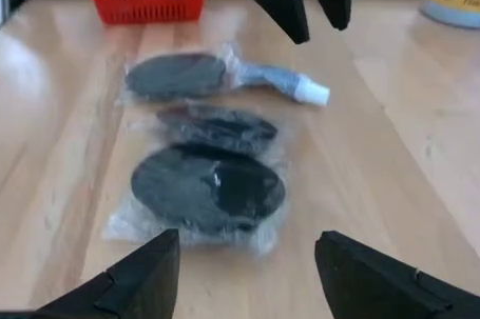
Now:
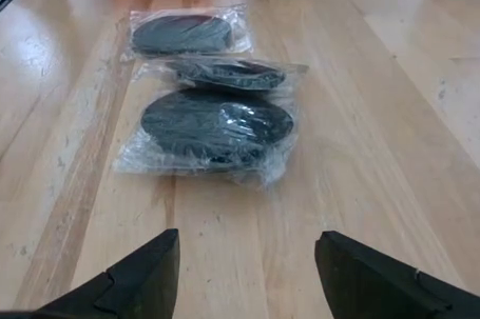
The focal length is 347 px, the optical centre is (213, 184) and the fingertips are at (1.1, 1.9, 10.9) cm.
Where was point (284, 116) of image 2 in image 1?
[276, 182]
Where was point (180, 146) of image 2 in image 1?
[171, 212]
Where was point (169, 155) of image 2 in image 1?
[158, 222]
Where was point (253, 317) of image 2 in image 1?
out of view
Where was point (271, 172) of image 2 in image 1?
[263, 242]
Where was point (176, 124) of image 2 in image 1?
[167, 189]
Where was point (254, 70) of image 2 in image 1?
[247, 125]
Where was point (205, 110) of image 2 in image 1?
[197, 172]
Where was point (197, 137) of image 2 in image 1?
[188, 204]
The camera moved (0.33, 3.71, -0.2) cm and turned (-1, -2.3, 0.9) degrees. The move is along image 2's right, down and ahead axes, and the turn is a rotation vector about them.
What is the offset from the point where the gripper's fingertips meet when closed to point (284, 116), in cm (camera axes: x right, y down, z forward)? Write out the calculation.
Match in image 1: (276, 182)
Lens distortion: small
Without the rotation = (276, 182) rotated by (1, 2.3, -0.9) degrees = (290, 175)
Shift in y = 175 - 116 = 59 px
Pixels from centre = 175 - 184 = -9 px
Depth = (focal length × move down - pixels from centre × move ahead) / shift = (347 × 3.71 - (-9) × (-0.2)) / 59 = (1287.37 - 1.8) / 59 = 1285.57 / 59 = 21.8 cm
Right of the camera = (x - centre x) × depth / focal length = (284 - 213) × 21.8 / 347 = 4.5 cm
Down from the camera = (y - centre y) × depth / focal length = (116 - 184) × 21.8 / 347 = -4.3 cm
From the fingertips = (right, down, depth) - fingertips = (4.5, -4.3, 21.8) - (1.1, 1.9, 10.9) = (3.4, -6.2, 10.9) cm
Between the fingers? no
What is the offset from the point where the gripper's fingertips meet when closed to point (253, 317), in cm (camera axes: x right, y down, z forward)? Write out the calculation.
Match in image 1: out of view, so can't triangulate
Depth ≈ 15.6 cm
Right of the camera = (x - centre x) × depth / focal length = (253 - 213) × 15.6 / 347 = 1.8 cm
Down from the camera = (y - centre y) × depth / focal length = (317 - 184) × 15.6 / 347 = 6.0 cm
From the fingertips = (right, down, depth) - fingertips = (1.8, 6.0, 15.6) - (1.1, 1.9, 10.9) = (0.7, 4.1, 4.7) cm
Between the fingers? no
